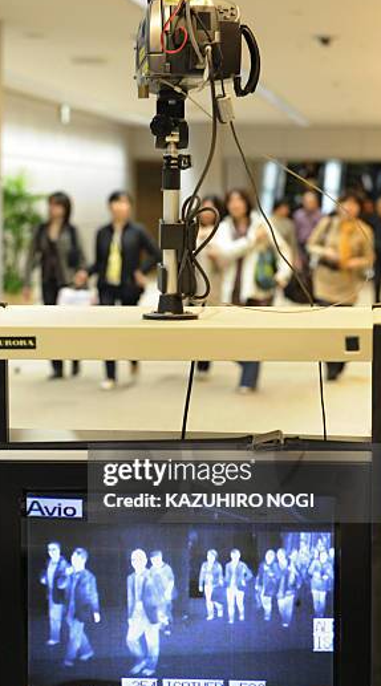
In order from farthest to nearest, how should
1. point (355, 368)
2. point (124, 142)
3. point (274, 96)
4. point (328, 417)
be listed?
point (124, 142)
point (274, 96)
point (355, 368)
point (328, 417)

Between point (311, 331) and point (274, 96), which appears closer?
point (311, 331)

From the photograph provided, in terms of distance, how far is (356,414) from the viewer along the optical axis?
31.9 ft

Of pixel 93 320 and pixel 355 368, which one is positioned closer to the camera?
pixel 93 320

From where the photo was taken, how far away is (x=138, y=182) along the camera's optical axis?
37927 millimetres

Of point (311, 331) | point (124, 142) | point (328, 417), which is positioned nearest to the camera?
point (311, 331)

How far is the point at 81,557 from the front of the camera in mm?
2181

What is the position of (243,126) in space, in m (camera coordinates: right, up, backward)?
(1.31, 5.34, -33.20)

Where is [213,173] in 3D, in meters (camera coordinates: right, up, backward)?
(0.52, 3.92, -31.03)

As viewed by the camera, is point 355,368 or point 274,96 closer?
point 355,368

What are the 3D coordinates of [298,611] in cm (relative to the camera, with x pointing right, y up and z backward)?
(17, -43, -217)

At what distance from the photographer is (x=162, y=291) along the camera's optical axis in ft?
7.78

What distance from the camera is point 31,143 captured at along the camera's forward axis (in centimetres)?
2477

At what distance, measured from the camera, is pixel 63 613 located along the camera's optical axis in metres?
2.19

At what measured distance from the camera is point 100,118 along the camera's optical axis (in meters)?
30.7

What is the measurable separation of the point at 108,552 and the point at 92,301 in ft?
33.2

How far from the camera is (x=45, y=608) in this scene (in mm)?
2183

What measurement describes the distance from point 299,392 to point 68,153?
55.5 ft

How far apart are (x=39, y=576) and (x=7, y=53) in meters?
16.2

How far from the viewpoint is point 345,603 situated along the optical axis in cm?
216

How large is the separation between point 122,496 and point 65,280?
1056 centimetres

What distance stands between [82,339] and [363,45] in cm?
1467

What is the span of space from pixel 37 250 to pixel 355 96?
40.7 ft
